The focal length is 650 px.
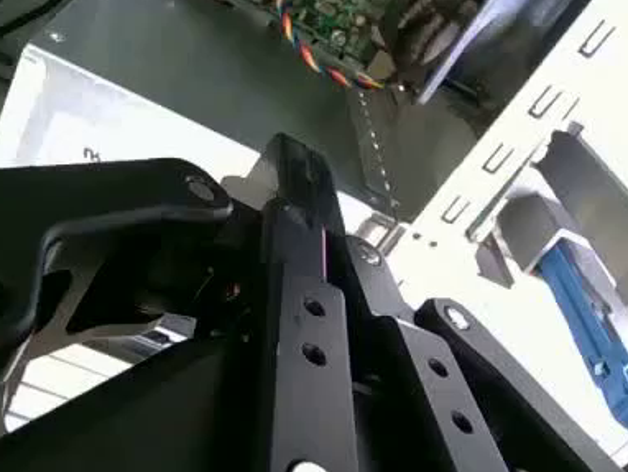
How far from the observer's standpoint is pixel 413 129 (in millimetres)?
285

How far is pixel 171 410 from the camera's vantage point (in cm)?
7.3

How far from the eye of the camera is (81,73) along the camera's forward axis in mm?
201

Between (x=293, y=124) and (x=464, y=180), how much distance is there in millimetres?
76

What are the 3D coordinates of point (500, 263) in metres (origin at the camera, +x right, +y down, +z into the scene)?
(0.090, 0.013, 0.326)

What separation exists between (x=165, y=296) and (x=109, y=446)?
46mm

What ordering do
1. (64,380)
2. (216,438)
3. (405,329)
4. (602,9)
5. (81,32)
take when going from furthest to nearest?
(64,380) > (81,32) > (602,9) > (405,329) > (216,438)

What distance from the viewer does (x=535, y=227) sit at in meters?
0.40

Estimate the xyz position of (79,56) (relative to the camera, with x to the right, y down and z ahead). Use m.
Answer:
(-0.077, -0.059, 0.206)

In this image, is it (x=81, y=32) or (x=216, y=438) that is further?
(x=81, y=32)

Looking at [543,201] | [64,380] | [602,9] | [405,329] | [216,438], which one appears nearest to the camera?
[216,438]

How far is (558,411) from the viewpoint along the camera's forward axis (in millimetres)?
106

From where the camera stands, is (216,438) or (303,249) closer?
(216,438)

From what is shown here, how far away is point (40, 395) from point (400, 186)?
14.96 inches

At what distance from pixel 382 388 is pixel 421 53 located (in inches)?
6.20

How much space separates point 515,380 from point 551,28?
128mm

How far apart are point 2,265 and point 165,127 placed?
14.8 centimetres

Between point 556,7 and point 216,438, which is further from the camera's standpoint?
point 556,7

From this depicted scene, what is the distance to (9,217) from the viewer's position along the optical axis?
0.08 m

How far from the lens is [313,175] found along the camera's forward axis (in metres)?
0.14

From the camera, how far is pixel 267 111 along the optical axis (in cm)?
25.3

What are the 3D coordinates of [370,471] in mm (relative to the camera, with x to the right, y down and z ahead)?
(7, 28, 81)

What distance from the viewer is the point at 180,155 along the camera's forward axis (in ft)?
0.72
